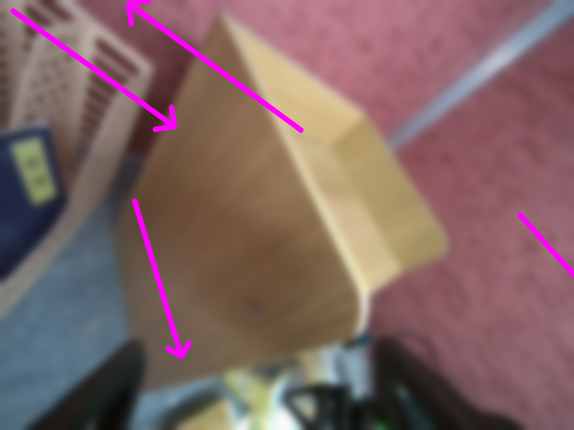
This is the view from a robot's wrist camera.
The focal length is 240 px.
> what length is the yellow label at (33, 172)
roughly 8.6 cm
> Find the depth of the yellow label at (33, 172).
roughly 31.4 cm
